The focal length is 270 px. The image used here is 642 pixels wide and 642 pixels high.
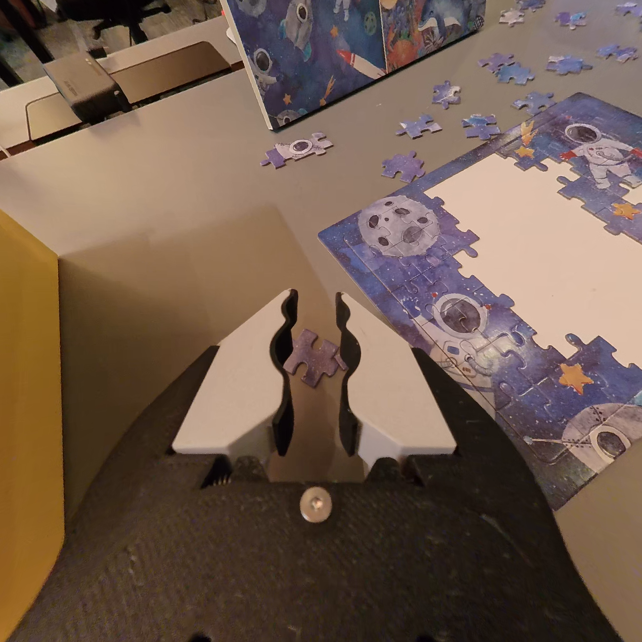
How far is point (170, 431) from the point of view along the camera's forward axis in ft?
0.22

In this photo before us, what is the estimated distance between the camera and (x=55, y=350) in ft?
0.60

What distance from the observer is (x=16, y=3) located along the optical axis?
7.266 feet

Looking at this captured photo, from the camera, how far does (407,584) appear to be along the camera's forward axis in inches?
1.62

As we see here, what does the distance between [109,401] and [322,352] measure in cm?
14.0

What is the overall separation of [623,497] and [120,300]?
32.4cm

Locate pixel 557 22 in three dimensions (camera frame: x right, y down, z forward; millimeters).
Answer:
(282, -357, 322)

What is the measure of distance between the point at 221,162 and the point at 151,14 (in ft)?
6.82

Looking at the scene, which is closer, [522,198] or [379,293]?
[379,293]

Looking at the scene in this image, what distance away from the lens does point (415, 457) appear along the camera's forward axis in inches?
2.46

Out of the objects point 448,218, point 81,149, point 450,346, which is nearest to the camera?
point 450,346

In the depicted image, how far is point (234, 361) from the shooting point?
88mm

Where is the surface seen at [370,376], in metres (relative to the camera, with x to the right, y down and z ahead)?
(0.016, 0.017, 0.084)

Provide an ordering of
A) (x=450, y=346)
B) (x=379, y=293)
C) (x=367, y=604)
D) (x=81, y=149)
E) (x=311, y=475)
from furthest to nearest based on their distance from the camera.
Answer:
(x=81, y=149), (x=379, y=293), (x=450, y=346), (x=311, y=475), (x=367, y=604)

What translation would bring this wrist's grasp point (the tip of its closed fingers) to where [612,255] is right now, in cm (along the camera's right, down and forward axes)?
(19.9, -3.0, 3.2)

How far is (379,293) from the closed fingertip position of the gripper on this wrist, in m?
0.06

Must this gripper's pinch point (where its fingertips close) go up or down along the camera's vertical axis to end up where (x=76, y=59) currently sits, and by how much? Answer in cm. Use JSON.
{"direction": "up", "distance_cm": 32.1}

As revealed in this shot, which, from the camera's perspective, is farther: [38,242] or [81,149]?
[81,149]

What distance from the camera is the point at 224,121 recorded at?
296mm

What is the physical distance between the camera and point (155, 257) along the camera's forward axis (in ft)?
0.73

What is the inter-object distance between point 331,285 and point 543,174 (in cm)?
20.2

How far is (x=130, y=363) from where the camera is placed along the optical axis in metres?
0.18

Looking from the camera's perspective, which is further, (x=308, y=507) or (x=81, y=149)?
(x=81, y=149)

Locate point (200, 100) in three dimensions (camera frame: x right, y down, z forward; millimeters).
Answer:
(-143, -262, 320)

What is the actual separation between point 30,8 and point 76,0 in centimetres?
210.9

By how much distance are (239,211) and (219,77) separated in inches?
10.22

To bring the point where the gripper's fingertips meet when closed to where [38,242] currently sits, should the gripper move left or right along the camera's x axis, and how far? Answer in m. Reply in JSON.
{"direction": "left", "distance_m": 0.222}
